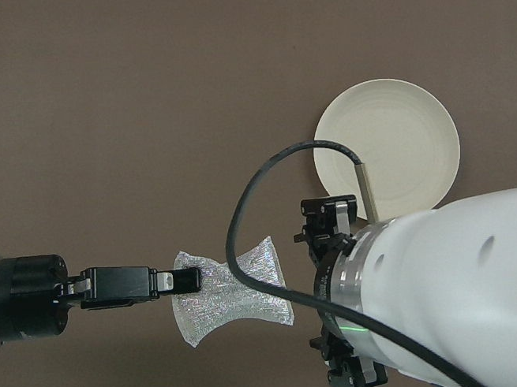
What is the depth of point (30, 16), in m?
0.88
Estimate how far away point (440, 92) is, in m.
0.87
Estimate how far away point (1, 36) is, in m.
0.88
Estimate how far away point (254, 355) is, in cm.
82.1
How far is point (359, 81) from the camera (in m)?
0.87
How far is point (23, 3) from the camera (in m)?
0.89
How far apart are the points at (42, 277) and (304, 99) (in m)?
0.51
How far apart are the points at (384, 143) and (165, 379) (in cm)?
49.4
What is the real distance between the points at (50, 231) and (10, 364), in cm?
20.5
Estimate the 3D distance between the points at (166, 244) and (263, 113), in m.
0.26
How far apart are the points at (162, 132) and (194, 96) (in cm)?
7.6
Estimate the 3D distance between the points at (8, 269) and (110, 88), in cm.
45.9
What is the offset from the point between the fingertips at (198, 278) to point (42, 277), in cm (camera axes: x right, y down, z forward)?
-12.9, -1.2, -4.9
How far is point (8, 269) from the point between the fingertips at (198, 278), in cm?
16.7
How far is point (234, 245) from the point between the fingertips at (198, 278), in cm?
32.0
